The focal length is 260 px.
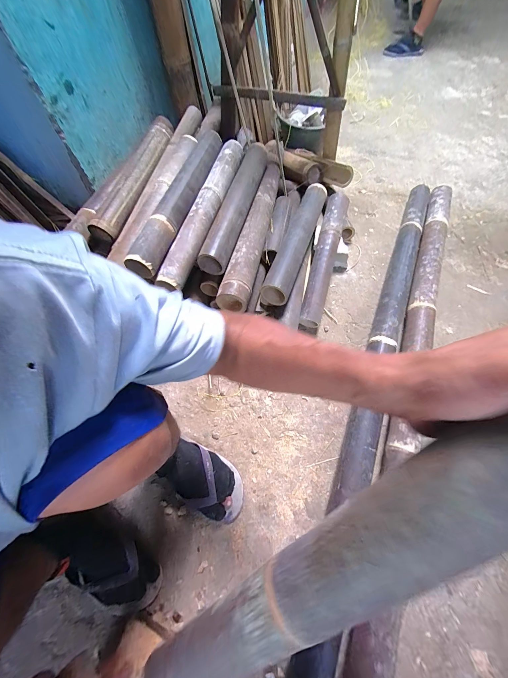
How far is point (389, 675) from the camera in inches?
14.86

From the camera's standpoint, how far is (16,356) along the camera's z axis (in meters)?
0.116

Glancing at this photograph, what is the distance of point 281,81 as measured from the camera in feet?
4.558

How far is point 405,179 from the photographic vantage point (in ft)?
3.659

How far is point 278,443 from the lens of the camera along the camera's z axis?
615 mm

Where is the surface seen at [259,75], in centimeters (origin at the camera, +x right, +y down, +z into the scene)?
(2.6, -116.4, 116.4)

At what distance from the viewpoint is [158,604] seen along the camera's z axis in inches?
18.84

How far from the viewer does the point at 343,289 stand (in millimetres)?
836

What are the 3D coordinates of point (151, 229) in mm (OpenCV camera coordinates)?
(-231, -247, 590)

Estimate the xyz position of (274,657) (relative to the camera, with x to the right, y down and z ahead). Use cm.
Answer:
(1.8, 28.7, 22.9)

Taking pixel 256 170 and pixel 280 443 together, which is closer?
pixel 280 443

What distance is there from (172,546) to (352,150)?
5.259 feet

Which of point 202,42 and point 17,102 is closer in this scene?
point 17,102

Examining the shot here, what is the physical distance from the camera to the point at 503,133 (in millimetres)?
1224

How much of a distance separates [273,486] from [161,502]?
247 mm

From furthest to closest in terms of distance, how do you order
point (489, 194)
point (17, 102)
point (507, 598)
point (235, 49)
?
point (489, 194) > point (235, 49) > point (17, 102) > point (507, 598)

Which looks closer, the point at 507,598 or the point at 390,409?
the point at 390,409

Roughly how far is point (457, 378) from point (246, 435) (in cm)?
53.5

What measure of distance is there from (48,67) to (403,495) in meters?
1.026

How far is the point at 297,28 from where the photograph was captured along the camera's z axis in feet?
4.641

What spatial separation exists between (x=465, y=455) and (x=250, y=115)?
4.593 feet

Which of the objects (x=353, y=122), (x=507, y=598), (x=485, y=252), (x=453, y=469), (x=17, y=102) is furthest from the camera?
(x=353, y=122)

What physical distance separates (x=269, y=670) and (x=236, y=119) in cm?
155.3
